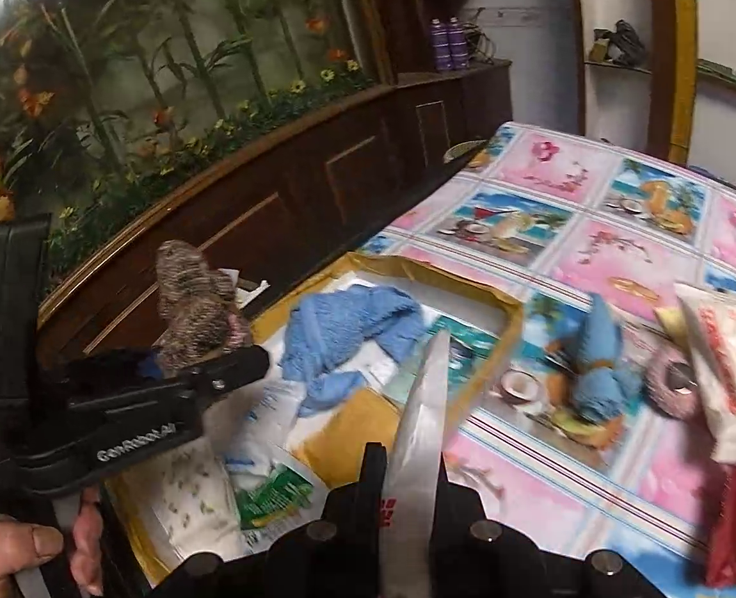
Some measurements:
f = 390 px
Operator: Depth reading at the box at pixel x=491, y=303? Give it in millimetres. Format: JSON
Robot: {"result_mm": 280}
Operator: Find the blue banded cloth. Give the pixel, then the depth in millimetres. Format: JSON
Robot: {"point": [600, 367], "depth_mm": 215}
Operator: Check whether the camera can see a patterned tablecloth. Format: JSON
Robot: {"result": true}
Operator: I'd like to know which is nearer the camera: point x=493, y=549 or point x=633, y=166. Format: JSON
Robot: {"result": "point x=493, y=549"}
